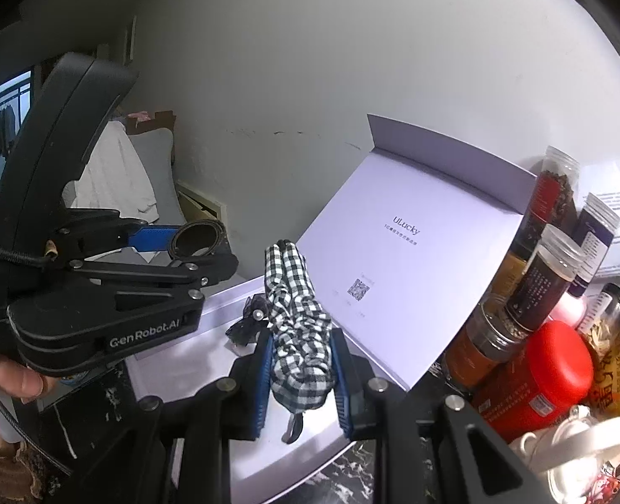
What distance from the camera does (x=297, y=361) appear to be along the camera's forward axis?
0.094 meters

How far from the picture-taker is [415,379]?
0.692ft

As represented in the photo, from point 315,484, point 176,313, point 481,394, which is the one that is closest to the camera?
point 176,313

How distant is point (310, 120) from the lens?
0.494 m

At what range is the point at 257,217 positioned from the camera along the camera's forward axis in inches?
28.87

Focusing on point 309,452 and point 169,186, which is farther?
point 169,186

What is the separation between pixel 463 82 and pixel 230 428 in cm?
45.9

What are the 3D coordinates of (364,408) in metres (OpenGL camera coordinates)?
(0.017, -0.047, -0.066)

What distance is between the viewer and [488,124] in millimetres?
282

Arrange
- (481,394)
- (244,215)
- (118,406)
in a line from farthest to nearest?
(244,215)
(481,394)
(118,406)

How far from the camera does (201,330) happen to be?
0.989 feet

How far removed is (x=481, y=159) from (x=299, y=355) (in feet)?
0.865

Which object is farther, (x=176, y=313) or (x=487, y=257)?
(x=487, y=257)

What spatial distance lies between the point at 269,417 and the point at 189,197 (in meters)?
0.956

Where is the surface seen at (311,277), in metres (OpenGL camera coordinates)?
(0.002, -0.031, -0.312)

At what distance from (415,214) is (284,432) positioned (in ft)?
0.910

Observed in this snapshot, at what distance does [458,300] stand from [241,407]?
0.229m

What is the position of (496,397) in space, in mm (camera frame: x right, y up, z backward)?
(211, -157, -195)

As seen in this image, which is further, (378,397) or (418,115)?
(418,115)

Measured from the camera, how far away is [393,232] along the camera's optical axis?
283 millimetres

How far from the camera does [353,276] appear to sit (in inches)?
11.28

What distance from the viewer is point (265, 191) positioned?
2.201ft
